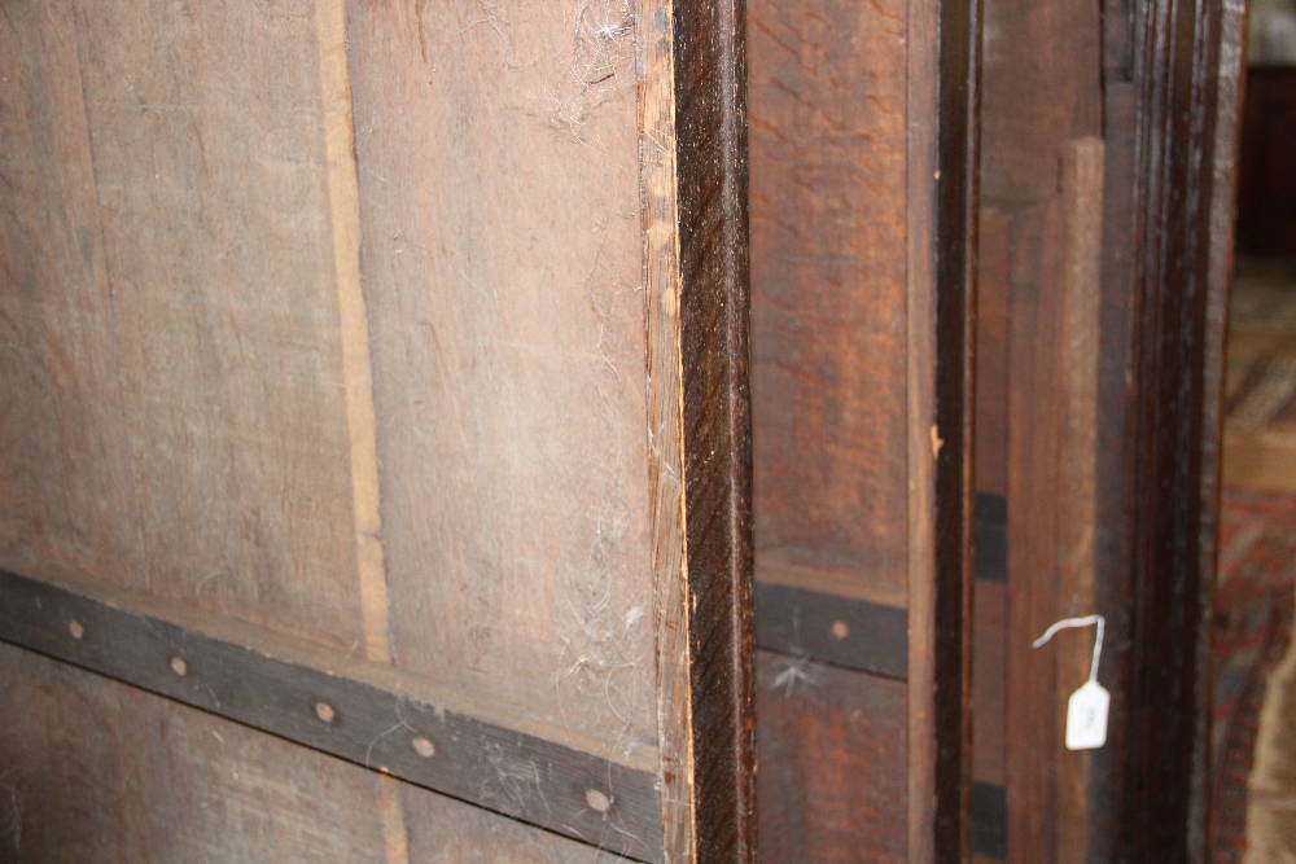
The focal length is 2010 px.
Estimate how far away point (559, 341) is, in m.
0.526
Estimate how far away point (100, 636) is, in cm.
62.1
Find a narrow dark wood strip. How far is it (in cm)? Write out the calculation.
Position in the image: (832, 630)
Edges: (756, 609), (907, 649)
Span in the image = √((907 - 756)² + (649 - 609)²) = 156 px
Physical span ≈ 5.5 cm
Depth = focal length · physical span / span in the image = 2010 · 5.5 / 156 = 70.9 cm
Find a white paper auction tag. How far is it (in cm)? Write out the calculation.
Position in the image: (1087, 694)
Edges: (1078, 618), (1090, 749)
Span in the image = √((1090 - 1078)² + (749 - 618)²) = 132 px
Physical span ≈ 5.4 cm
Depth = focal length · physical span / span in the image = 2010 · 5.4 / 132 = 82.2 cm
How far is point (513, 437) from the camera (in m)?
0.538
